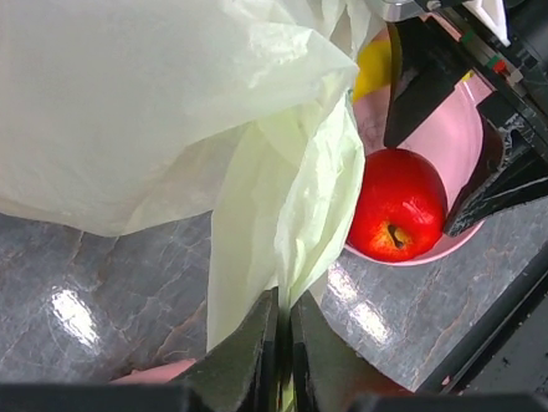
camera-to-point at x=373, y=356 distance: 39 cm.
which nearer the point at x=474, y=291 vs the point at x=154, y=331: The point at x=154, y=331.
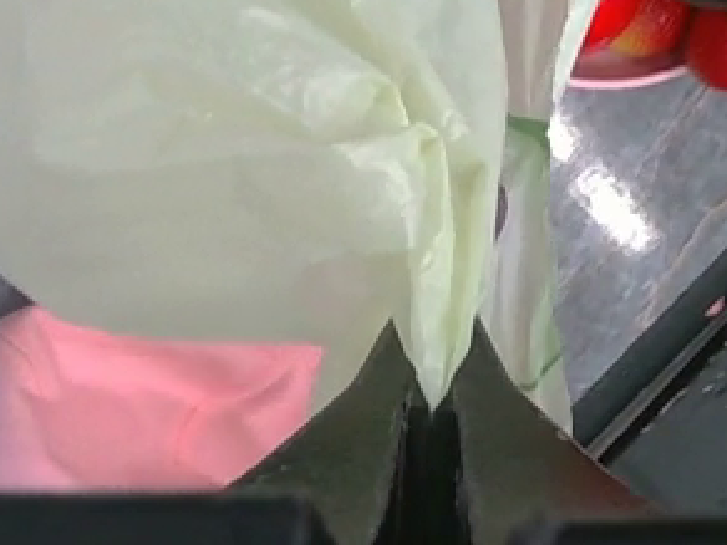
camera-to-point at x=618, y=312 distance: 42 cm.
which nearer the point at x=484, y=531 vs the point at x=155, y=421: The point at x=484, y=531.
